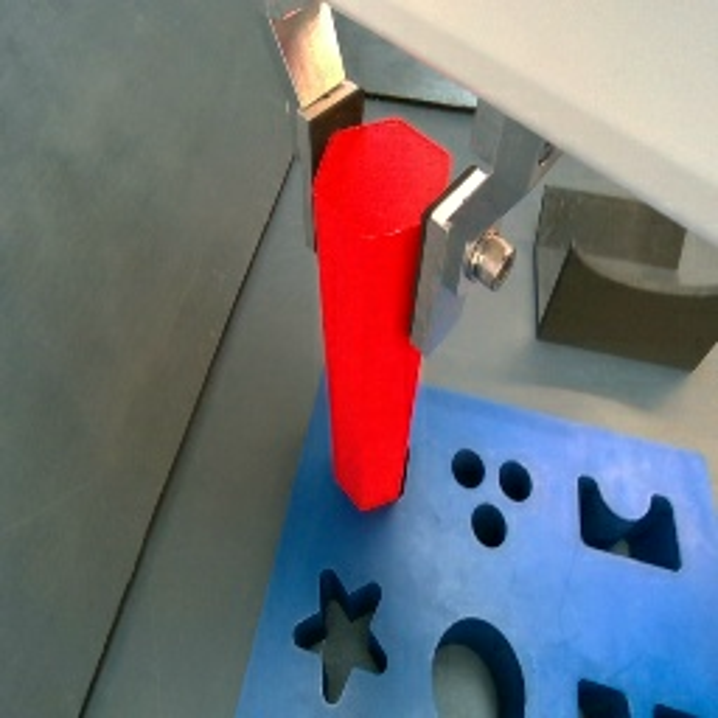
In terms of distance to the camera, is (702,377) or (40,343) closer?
(40,343)

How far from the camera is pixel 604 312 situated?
322 millimetres

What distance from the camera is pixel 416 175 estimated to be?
0.415 ft

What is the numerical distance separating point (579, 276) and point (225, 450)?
0.27 metres

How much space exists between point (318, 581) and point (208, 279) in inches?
8.23

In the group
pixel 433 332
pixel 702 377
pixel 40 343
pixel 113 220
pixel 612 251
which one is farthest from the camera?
pixel 612 251

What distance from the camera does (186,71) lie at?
364 millimetres

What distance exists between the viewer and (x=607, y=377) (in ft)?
1.11

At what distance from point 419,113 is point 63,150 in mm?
360

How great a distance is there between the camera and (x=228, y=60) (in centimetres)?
40.4

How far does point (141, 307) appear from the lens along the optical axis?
305 mm

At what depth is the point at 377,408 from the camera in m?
0.17

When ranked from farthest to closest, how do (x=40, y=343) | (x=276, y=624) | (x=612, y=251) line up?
(x=612, y=251)
(x=40, y=343)
(x=276, y=624)

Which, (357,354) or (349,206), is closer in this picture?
(349,206)

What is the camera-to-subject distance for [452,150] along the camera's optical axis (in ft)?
1.53

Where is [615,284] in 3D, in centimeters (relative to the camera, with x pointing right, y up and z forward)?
(18.6, 4.1, 30.5)

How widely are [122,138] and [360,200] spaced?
10.49 inches

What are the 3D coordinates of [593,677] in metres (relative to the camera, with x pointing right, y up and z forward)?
(0.114, -0.111, 0.204)

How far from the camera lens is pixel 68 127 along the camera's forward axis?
0.28 metres

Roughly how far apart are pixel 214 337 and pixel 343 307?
234 millimetres

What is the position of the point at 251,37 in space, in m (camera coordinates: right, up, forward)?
(-0.099, 0.242, 0.433)

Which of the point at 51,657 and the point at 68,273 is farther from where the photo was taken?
the point at 68,273

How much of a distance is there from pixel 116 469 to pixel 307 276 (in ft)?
0.63
